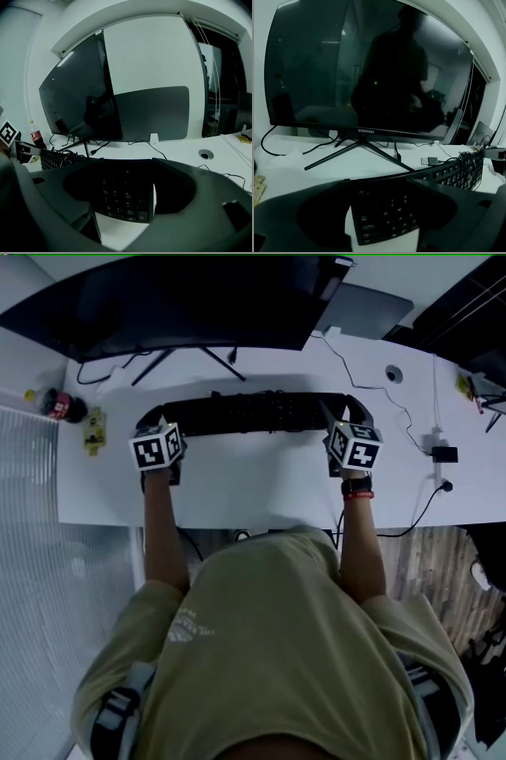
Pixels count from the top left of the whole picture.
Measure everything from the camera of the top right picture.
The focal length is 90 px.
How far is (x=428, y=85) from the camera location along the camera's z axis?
212 millimetres

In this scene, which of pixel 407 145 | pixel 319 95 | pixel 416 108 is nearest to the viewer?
pixel 319 95

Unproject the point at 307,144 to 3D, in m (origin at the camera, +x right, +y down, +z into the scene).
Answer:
(-0.273, 0.067, 0.277)

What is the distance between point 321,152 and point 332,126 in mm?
123

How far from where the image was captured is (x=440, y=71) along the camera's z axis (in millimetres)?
199

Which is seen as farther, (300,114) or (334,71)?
(300,114)

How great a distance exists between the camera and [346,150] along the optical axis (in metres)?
0.292

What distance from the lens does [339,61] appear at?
15.9 cm

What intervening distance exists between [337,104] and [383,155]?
0.707 feet

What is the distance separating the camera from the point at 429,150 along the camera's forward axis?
424 millimetres

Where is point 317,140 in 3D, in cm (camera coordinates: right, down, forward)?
(-25.6, 5.4, 31.7)

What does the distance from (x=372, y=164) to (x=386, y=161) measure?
2.02 inches

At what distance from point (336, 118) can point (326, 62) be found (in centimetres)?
13.3

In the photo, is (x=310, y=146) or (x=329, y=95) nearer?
(x=329, y=95)

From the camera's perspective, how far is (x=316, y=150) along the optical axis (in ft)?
0.871

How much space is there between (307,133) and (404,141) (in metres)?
0.449

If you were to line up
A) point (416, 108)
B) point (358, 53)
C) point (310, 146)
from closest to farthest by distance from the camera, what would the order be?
1. point (358, 53)
2. point (416, 108)
3. point (310, 146)

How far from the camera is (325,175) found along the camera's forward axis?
0.619 ft

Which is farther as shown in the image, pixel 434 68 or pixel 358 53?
pixel 434 68

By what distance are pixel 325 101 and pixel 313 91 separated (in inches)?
1.50

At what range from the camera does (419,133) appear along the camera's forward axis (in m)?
0.277

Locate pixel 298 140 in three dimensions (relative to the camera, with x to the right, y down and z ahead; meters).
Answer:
(-0.330, 0.053, 0.282)

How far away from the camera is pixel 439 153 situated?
413mm
